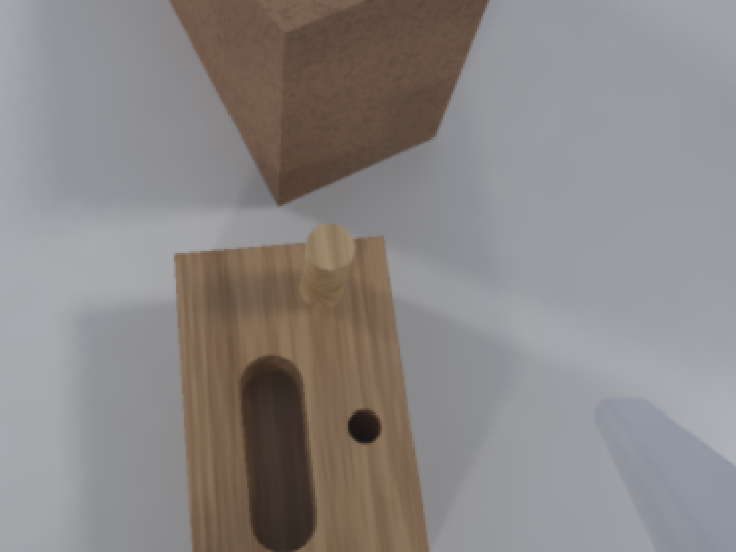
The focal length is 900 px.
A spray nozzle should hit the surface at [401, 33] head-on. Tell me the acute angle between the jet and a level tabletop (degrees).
0°

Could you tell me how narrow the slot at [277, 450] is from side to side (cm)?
1.4 cm

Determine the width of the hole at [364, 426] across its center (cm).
0.7 cm

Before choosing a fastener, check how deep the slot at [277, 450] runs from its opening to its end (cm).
1.7 cm

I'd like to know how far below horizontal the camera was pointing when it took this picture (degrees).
71°

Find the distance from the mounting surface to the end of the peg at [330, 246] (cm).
2.8 cm

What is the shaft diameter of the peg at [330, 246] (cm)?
0.9 cm

